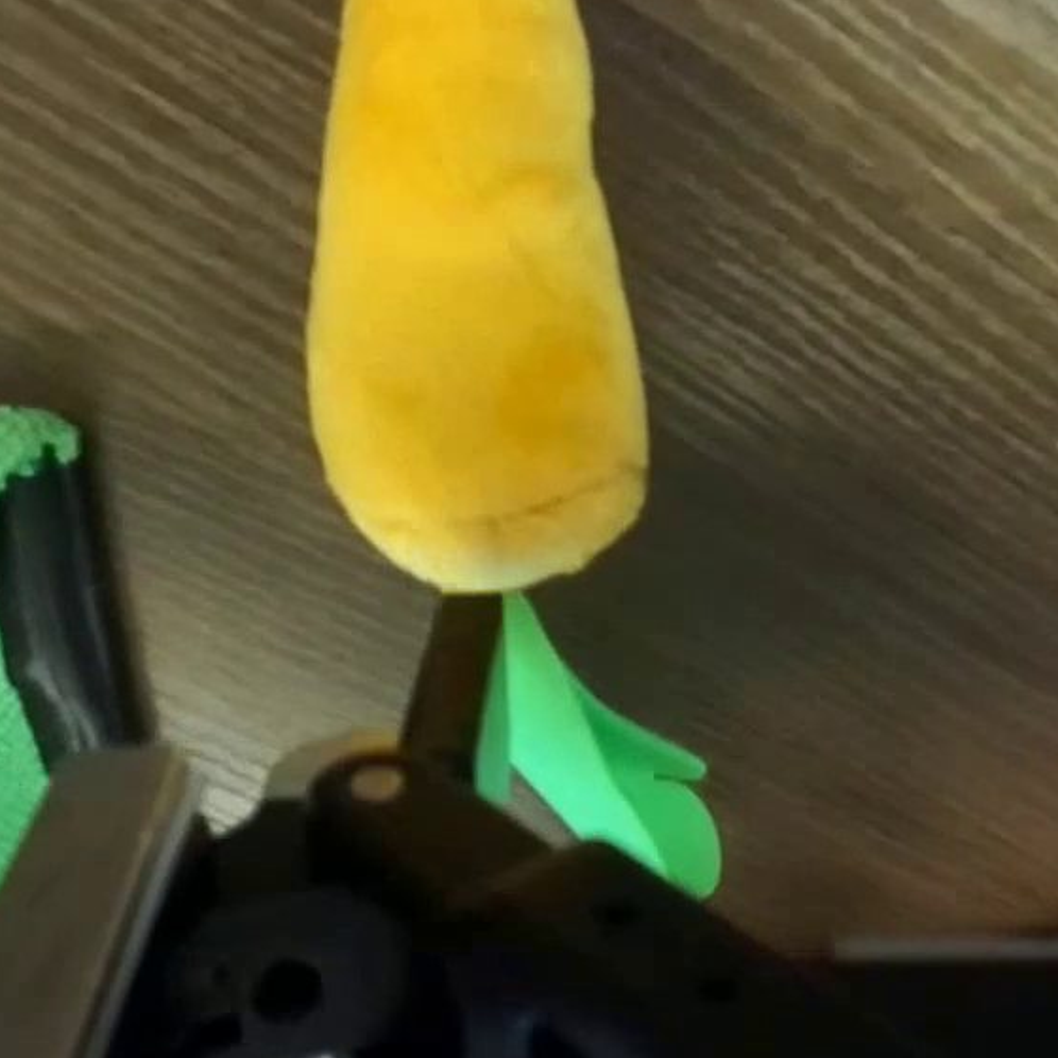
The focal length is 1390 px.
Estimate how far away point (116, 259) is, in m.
0.186
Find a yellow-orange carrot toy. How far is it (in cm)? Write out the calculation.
Location: (473, 314)
Opposite edges: (306, 385), (635, 335)
Apparent size = √((635 - 306)² + (385 - 335)²) = 333 px
Real size ≈ 3.9 cm
Distance = focal length × real size / apparent size = 1390 × 3.9 / 333 = 16.3 cm
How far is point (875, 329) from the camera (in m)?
0.194
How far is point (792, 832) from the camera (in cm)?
22.6
